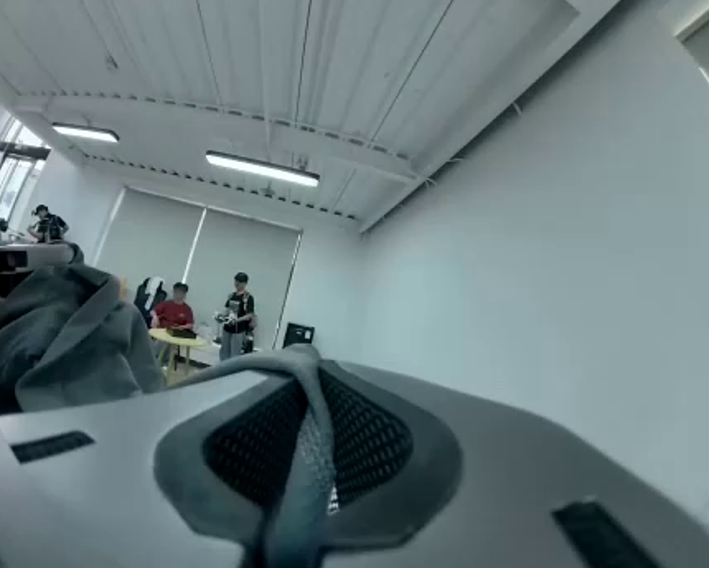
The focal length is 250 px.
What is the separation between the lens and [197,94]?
1529mm

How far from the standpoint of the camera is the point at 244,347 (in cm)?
332.8

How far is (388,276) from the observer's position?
2975 mm

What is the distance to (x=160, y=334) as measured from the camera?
81.50 inches

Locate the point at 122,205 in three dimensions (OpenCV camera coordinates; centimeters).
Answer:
(-408.0, -123.2, 312.2)

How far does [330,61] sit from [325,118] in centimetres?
57.9

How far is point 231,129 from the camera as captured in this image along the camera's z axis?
1812 mm

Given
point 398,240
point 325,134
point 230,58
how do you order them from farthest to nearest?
point 398,240 → point 325,134 → point 230,58

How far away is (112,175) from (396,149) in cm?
496.1

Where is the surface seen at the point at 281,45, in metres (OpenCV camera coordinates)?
(-0.439, -1.532, 1.109)

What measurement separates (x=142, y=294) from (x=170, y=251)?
2.820ft

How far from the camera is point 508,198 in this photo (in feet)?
4.467

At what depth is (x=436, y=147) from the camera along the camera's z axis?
6.218 ft

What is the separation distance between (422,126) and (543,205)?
118.4 centimetres

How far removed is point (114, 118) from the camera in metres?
1.614

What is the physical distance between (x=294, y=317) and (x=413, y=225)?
2233 millimetres

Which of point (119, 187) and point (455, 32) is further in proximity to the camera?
point (119, 187)

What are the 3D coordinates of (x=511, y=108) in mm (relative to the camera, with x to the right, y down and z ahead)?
(1117, -1123, 1301)

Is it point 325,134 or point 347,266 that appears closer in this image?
point 325,134

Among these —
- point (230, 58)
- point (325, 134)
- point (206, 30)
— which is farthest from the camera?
point (325, 134)

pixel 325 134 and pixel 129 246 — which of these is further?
pixel 129 246

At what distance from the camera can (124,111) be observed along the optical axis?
147.1cm

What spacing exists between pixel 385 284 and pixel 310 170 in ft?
5.400
